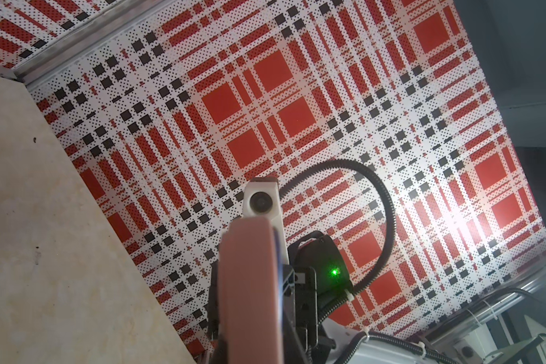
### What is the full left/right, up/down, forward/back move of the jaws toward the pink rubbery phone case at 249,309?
left 0.1 centimetres, then up 3.4 centimetres, then back 1.9 centimetres

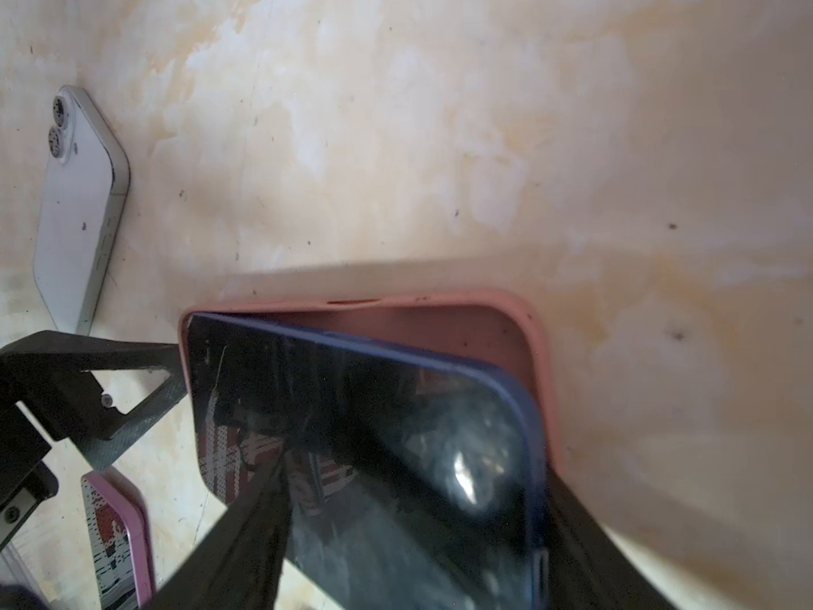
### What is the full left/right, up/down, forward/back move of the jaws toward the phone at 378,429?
left 0.4 centimetres, then up 1.3 centimetres, then forward 0.3 centimetres

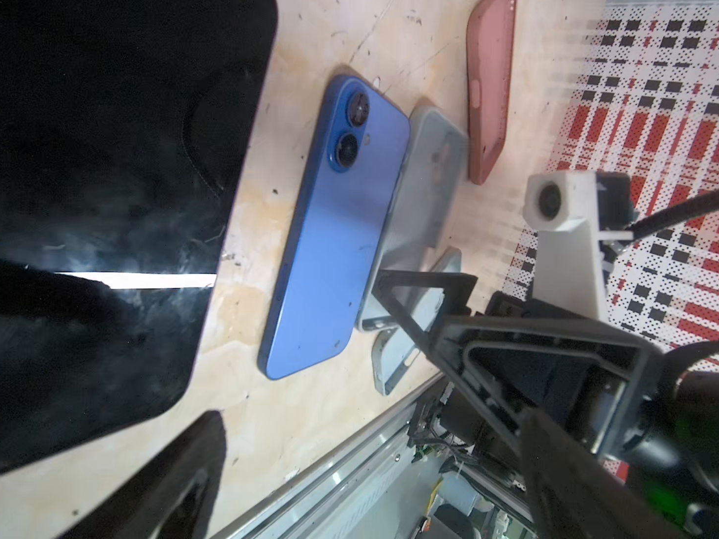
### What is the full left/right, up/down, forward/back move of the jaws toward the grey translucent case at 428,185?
right 4.6 centimetres, then up 1.0 centimetres, then forward 18.2 centimetres

